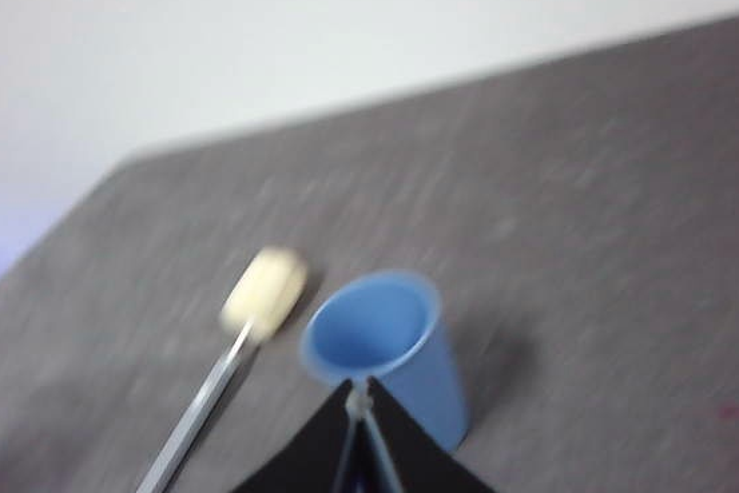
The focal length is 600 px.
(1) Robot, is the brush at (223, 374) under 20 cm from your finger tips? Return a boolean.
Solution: False
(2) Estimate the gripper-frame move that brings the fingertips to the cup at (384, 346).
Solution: Right 1.7 cm, down 12.0 cm, forward 24.9 cm
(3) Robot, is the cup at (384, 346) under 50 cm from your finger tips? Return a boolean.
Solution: True
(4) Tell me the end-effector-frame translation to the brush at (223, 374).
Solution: Left 11.8 cm, down 19.5 cm, forward 34.1 cm
